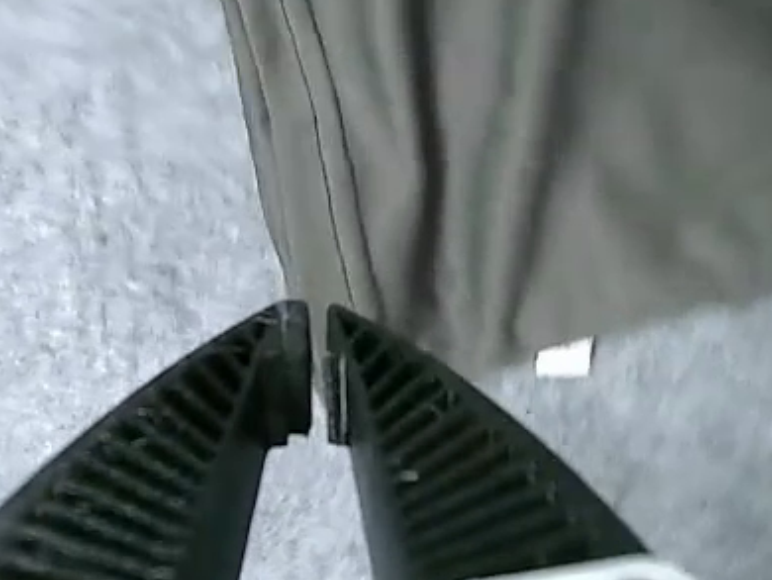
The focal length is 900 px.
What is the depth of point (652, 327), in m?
0.237
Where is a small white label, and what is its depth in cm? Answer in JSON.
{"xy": [565, 355], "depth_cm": 24.0}
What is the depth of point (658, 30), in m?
0.227
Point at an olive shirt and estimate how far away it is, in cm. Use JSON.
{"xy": [626, 14], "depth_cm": 22.7}
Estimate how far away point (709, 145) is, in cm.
22.9
